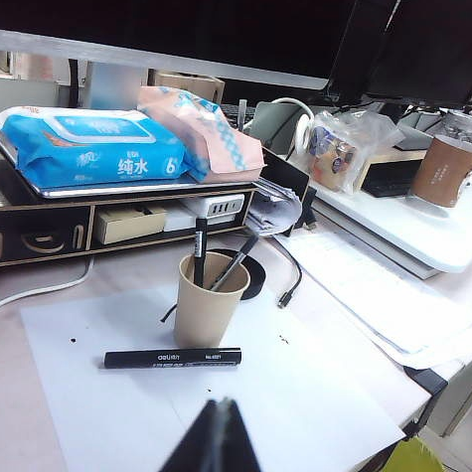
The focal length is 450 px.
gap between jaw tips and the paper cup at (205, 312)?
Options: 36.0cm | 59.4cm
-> 36.0cm
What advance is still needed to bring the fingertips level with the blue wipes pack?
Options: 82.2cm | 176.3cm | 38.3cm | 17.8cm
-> 38.3cm
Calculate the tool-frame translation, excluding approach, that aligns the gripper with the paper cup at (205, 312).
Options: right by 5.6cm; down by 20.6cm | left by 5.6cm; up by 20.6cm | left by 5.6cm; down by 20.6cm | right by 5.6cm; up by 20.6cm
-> left by 5.6cm; down by 20.6cm
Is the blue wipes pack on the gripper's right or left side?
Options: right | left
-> left
